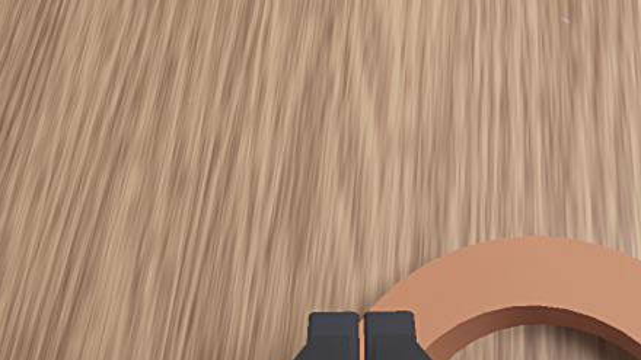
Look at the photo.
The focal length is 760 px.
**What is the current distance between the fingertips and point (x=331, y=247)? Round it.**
8 centimeters

